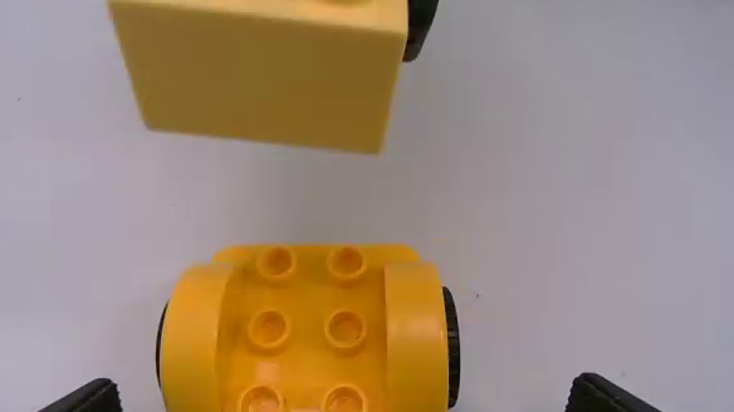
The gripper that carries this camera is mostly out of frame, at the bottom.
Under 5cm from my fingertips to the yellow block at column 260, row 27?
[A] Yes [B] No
[B] No
